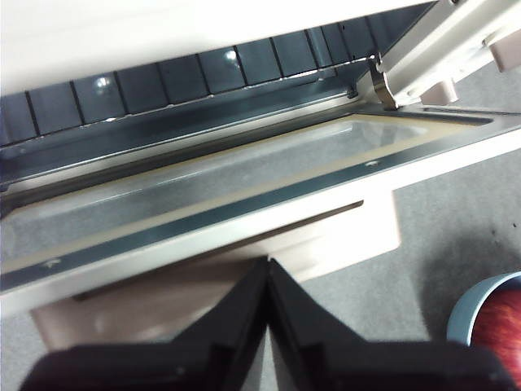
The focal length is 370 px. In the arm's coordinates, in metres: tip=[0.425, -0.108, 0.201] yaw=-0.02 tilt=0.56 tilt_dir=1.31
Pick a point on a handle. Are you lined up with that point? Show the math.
Handle: at (326, 194)
Where the gripper would land: (240, 275)
Error right in the picture ≈ 0.017 m
Error up in the picture ≈ 0.028 m
Picture right, in the arm's axes = (cos(yaw), sin(yaw)) = (cos(-0.02), sin(-0.02)) = (1.000, -0.020)
Picture up, in the arm's axes = (-sin(yaw), cos(yaw)) = (0.020, 1.000)
Move = error right × picture right + error up × picture up = 0.017 × (1.000, -0.020) + 0.028 × (0.020, 1.000) = (0.018, 0.028) m
Goal = tip + move = (0.425, -0.108) + (0.018, 0.028) = (0.443, -0.080) m
Length of the move = √(0.018² + 0.028²) = 0.033 m
Lined up (within 0.02 m)? 0.033 ≥ 0.02, so no
